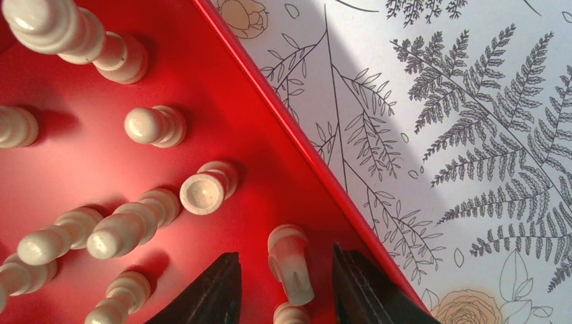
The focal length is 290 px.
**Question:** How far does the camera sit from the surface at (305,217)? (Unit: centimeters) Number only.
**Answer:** 12.3

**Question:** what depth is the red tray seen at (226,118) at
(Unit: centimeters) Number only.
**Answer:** 11.6

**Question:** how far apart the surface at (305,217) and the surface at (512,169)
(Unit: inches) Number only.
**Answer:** 3.9

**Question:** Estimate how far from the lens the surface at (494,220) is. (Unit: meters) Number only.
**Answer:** 0.133

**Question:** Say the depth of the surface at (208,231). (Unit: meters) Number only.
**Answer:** 0.121

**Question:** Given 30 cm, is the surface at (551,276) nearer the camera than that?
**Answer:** Yes.

